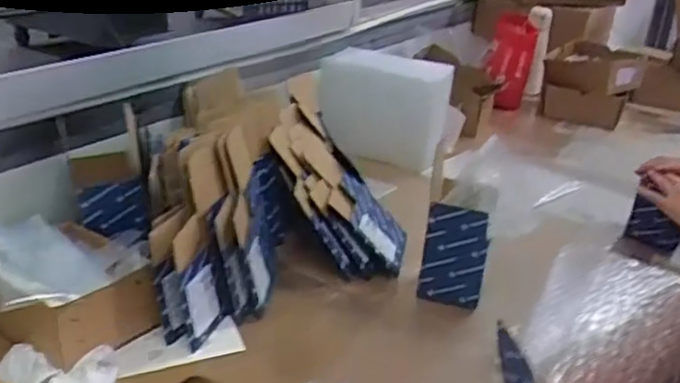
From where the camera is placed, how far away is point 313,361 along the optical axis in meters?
0.915

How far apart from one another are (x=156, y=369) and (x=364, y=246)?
0.355m

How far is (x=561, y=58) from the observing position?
2079mm

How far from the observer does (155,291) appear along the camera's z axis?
88.8 centimetres

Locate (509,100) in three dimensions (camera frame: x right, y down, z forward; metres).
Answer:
(0.544, -0.292, 2.223)

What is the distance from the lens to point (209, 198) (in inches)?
35.61

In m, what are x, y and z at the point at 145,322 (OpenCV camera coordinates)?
(-0.248, 0.166, 0.883)

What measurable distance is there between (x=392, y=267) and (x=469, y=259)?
132 millimetres

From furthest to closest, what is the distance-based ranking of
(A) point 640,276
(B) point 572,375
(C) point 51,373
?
(C) point 51,373 > (A) point 640,276 > (B) point 572,375

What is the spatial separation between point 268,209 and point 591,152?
1.029 m

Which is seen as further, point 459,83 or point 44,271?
point 459,83

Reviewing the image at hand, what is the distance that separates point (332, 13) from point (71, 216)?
2.425 ft

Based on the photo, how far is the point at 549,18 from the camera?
2.065 meters

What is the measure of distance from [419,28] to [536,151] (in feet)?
1.574

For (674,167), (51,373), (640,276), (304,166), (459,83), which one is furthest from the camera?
(459,83)

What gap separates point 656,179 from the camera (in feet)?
4.115

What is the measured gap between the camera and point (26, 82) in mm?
902

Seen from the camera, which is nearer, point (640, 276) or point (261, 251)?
point (640, 276)

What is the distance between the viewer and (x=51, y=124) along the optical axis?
0.945 m

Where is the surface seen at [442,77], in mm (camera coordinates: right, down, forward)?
(225, -252, 1530)

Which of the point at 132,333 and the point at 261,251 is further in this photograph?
the point at 261,251

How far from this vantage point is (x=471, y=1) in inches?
87.49

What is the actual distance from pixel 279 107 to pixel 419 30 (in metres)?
0.938
